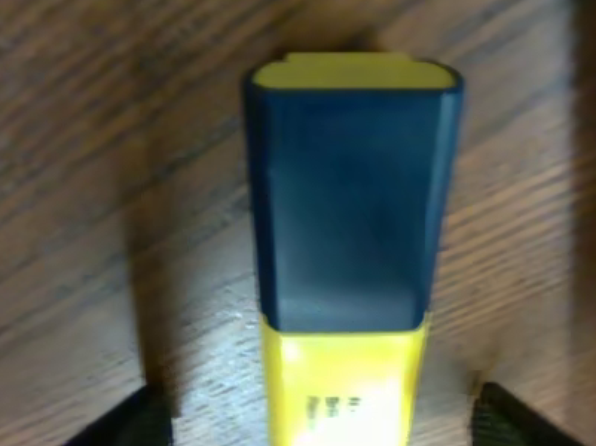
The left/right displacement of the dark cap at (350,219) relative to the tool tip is 0.4 centimeters to the right.
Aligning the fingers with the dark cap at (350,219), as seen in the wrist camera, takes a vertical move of 4.9 centimeters up.
